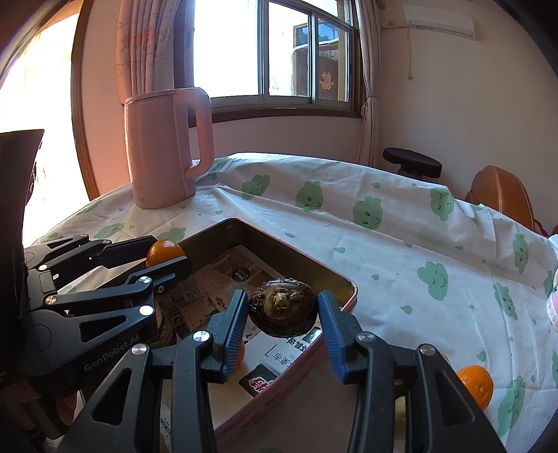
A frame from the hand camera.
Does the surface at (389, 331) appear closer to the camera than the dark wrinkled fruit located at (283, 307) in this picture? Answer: No
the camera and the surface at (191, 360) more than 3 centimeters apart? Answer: Yes
